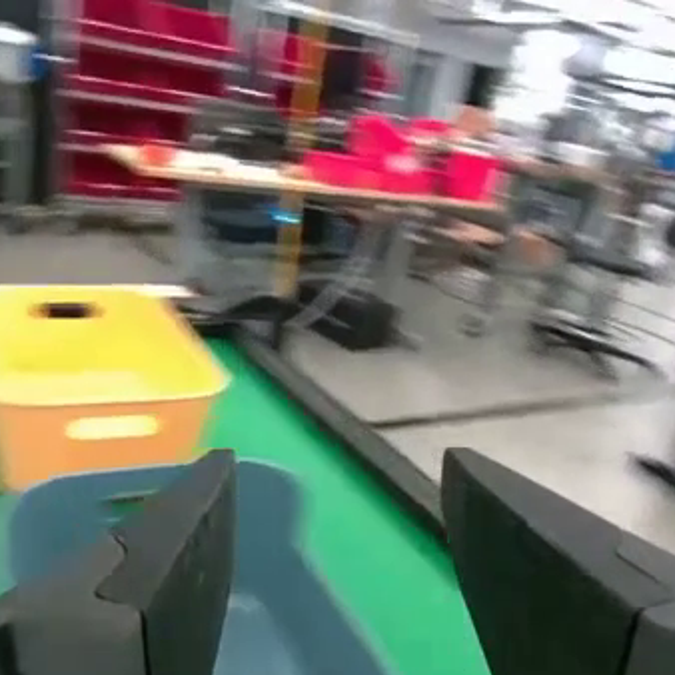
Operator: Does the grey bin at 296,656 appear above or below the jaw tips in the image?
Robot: below
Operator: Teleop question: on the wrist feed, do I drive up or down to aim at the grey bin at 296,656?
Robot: down
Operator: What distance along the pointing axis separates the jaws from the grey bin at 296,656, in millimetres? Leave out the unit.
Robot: 131
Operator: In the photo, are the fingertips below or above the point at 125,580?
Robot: above
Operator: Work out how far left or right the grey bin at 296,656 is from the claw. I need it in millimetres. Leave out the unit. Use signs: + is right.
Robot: -1
